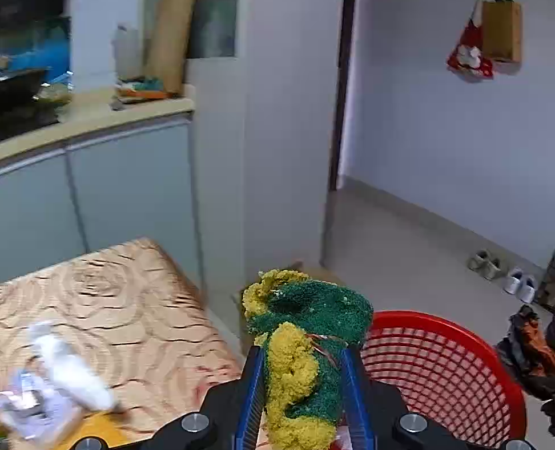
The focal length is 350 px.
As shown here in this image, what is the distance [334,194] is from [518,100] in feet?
4.48

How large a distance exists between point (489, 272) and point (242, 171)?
1374 millimetres

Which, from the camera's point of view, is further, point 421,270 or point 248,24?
point 421,270

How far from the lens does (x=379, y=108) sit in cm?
210.2

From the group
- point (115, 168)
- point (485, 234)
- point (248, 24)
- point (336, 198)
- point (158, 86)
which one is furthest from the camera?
point (336, 198)

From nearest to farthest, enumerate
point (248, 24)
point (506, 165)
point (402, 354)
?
point (402, 354), point (248, 24), point (506, 165)

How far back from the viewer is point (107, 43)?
118.9 cm

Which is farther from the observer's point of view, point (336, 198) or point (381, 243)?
point (336, 198)

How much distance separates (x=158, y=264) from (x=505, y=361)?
0.37 m

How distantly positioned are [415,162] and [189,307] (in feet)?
6.48

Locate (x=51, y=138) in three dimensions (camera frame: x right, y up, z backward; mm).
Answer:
(-587, 243, -762)

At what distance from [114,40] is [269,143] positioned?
906 millimetres

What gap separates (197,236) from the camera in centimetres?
119.7

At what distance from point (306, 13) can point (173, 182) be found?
2.050ft

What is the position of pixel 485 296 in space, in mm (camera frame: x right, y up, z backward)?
(980, -313, -1433)

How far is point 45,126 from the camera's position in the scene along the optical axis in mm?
788

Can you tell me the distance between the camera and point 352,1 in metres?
1.90

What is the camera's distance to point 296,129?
3.065 feet

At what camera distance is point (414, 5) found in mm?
1657

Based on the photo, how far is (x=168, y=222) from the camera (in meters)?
1.10

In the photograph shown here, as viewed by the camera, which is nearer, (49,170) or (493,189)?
(49,170)

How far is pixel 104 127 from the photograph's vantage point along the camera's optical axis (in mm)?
852

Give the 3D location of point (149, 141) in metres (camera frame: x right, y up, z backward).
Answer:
(-0.368, 0.248, -0.957)
